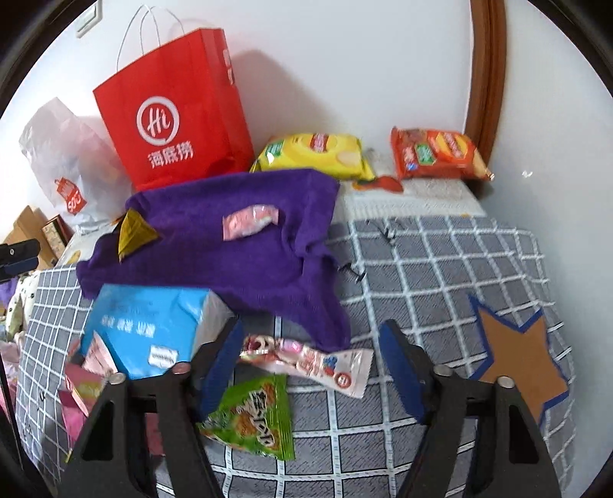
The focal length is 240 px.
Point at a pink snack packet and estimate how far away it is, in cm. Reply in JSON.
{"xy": [249, 220], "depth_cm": 27.2}
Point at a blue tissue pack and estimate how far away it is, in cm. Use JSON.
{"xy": [149, 329], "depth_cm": 14.7}
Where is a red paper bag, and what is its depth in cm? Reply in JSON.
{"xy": [171, 109], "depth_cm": 24.6}
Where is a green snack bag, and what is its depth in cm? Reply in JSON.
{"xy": [252, 419], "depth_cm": 12.9}
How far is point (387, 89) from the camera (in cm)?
33.9
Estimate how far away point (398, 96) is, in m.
0.348
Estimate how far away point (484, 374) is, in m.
0.148
